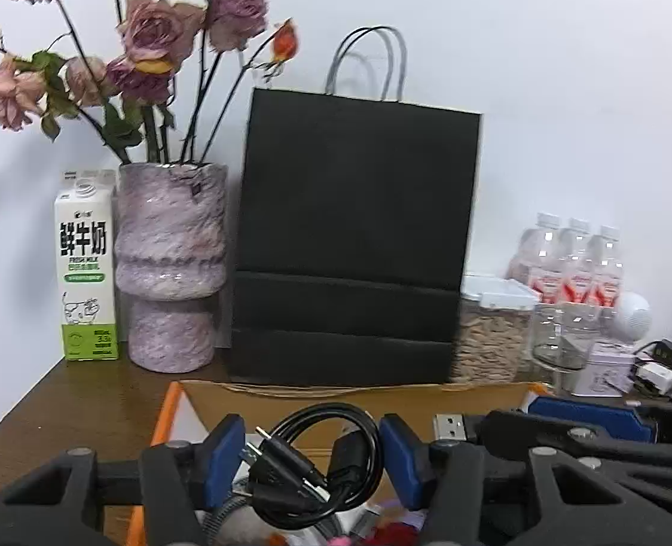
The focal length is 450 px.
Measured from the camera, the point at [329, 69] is 0.540 m away.
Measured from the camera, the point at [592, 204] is 0.617 m away.
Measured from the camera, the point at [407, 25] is 0.536 m away.
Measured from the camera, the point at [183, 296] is 0.464 m away.
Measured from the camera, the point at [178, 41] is 0.340 m away.
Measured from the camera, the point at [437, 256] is 0.488 m away.
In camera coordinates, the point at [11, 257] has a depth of 0.551 m.
